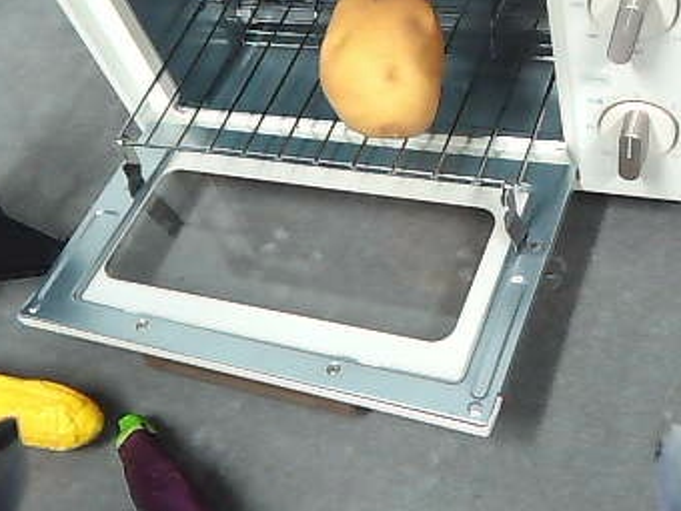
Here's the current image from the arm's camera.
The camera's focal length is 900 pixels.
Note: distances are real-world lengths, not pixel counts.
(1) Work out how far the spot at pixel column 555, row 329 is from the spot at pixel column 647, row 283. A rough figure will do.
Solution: Around 54 mm
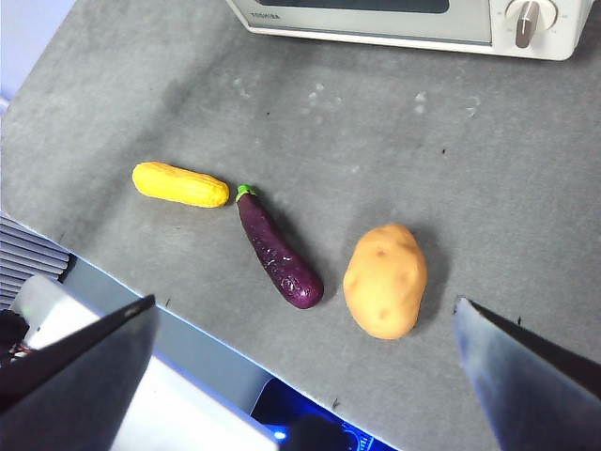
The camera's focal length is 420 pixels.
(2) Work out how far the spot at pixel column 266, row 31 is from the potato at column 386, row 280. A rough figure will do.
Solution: Around 355 mm
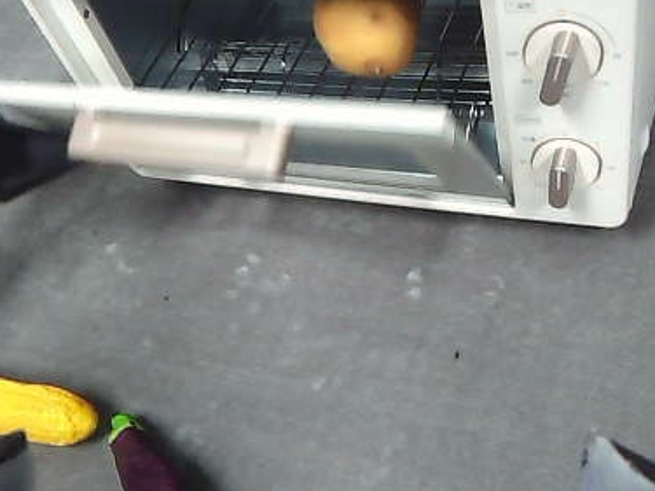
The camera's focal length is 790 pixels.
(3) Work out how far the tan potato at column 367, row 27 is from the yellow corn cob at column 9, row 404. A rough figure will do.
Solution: Around 316 mm
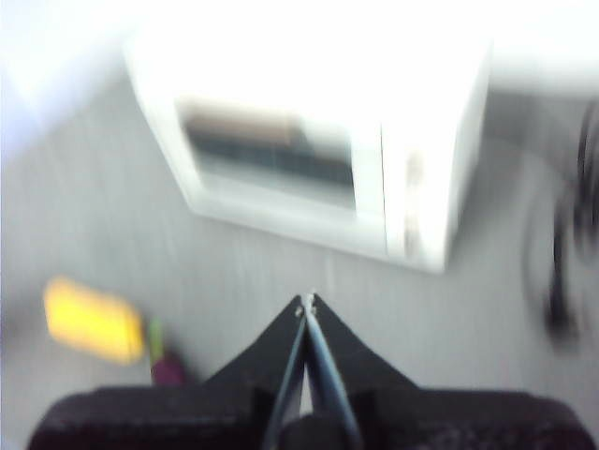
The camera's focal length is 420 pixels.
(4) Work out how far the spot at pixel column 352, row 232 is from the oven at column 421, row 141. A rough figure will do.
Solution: Around 169 mm
